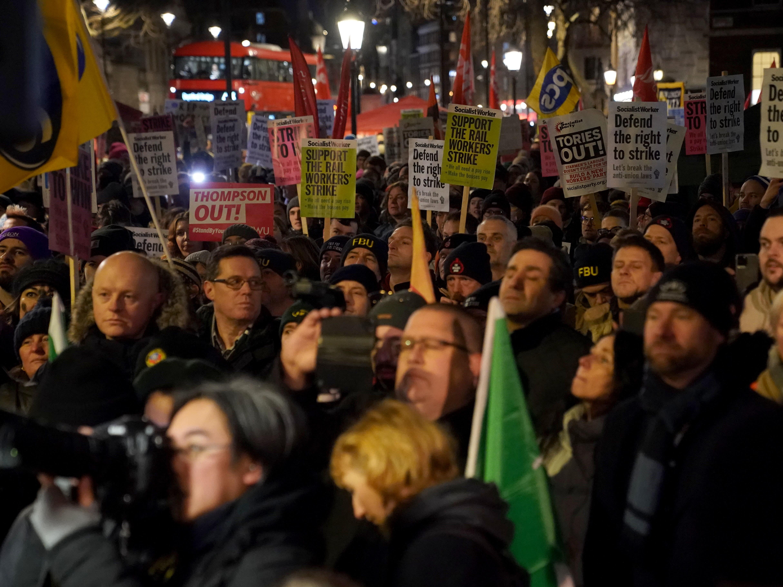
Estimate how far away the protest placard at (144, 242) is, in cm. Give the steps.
Edges: (126, 228), (163, 254)
Physical size ≈ 39.7 cm
Size in the image = √((163 − 126)² + (254 − 228)²) = 45 px
Focal length ≈ 1090 px
Depth = focal length × physical size ÷ size in the image = 1090 × 39.7 ÷ 45 = 961.6 cm
